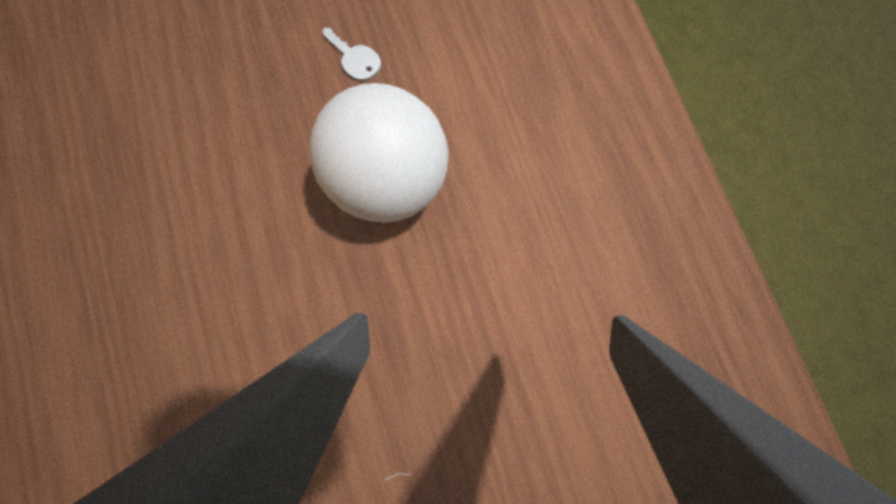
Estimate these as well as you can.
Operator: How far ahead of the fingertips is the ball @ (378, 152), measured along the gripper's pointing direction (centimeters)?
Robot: 4.3 centimeters
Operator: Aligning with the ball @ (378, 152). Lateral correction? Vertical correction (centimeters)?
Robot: 4.7 centimeters left / 5.9 centimeters up
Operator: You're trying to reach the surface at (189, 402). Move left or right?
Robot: left
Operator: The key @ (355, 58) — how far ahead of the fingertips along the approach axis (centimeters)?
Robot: 13.3 centimeters
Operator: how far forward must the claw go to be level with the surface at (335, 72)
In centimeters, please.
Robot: 13.1 centimeters
